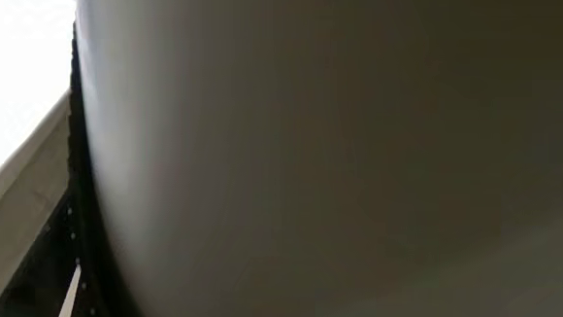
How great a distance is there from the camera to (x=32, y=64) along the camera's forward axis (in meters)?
0.42

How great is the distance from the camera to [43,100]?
1.373 ft

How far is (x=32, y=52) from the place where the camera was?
42.5 centimetres

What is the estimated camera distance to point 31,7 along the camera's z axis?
0.43 meters
